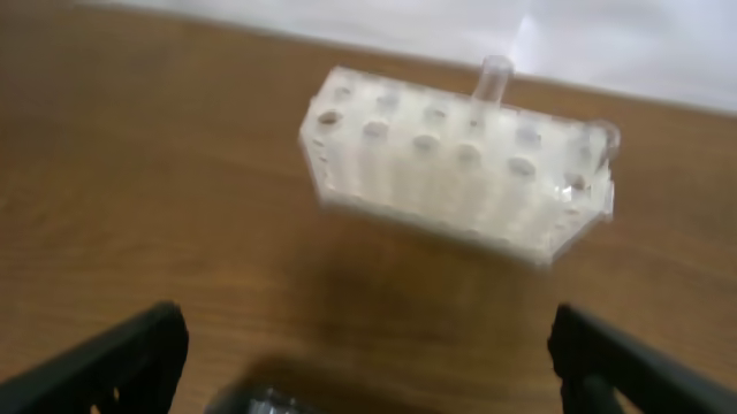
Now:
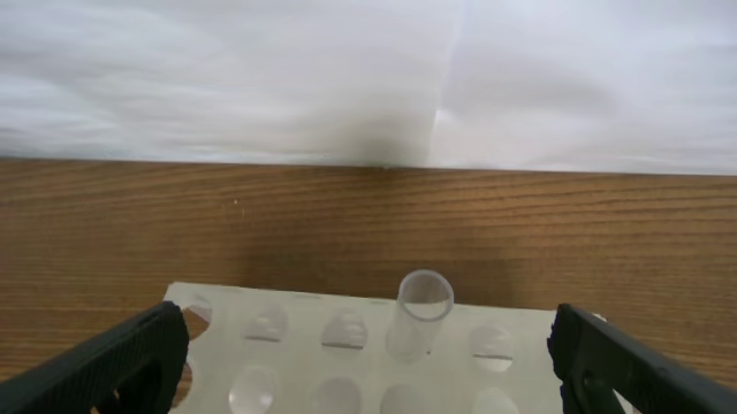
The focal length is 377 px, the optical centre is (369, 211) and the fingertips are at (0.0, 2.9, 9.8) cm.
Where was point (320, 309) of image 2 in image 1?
[422, 100]
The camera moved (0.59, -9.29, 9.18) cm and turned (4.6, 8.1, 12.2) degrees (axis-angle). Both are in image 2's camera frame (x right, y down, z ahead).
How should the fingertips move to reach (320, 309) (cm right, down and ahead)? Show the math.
Match in image 1: (422, 100)
Lens distortion: small
Corrected for the turn = (422, 100) rotated by (-4.6, -8.1, -12.2) degrees = (347, 130)
Parallax in y = 130 − 309 = -179 px
Pixels from centre = 130 − 211 = -81 px
Depth = (focal length × move down − pixels from centre × move ahead) / parallax = (377 × (-9.29) − (-81) × 9.18) / (-179) = (-3502.33 − (-743.58)) / (-179) = -2758.75 / (-179) = 15.4 cm
Right of the camera = (x − centre x) × depth / focal length = (320 − 369) × 15.4 / 377 = -2.0 cm
Down from the camera = (y − centre y) × depth / focal length = (309 − 211) × 15.4 / 377 = 4.0 cm
From the fingertips = (right, down, depth) − fingertips = (-2.0, 4.0, 15.4) − (0.0, 2.9, 9.8) = (-2.0, 1.1, 5.6) cm
Would the fingertips close on that exact spot? no
